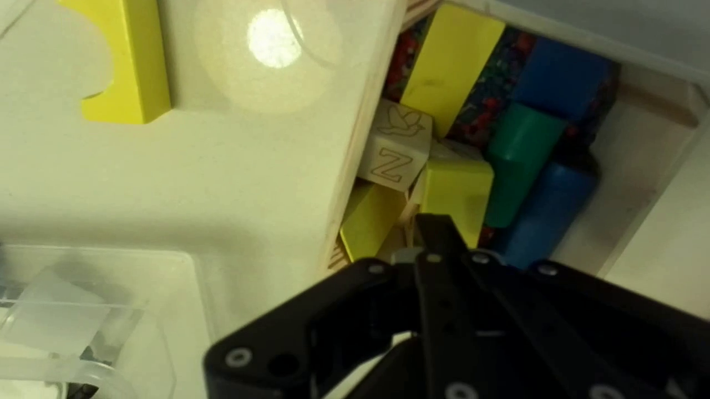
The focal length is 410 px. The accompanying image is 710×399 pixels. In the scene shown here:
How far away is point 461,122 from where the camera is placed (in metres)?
0.20

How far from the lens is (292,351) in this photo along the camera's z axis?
0.09 metres

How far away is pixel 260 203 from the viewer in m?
0.25

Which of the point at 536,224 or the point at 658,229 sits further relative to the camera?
the point at 658,229

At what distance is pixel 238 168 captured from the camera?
237mm

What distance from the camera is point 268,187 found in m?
0.24

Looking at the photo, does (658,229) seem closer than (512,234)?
No

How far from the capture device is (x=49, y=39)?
0.21m

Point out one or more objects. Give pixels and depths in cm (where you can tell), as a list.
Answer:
- notched yellow block [136,66]: 18.5 cm
- wall [350,148]
- letter cube [396,146]: 17.7 cm

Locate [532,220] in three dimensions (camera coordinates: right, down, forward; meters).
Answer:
(0.090, 0.010, 0.209)

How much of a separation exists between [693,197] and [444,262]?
0.20 m

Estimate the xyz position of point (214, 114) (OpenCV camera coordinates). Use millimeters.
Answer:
(-79, -47, 223)

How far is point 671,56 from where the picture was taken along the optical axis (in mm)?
203

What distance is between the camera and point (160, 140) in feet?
0.76

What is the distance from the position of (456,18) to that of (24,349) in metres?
0.33

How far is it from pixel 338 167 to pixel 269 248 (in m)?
0.07

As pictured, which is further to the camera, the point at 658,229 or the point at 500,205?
the point at 658,229

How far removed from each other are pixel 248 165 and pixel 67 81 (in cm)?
10.2
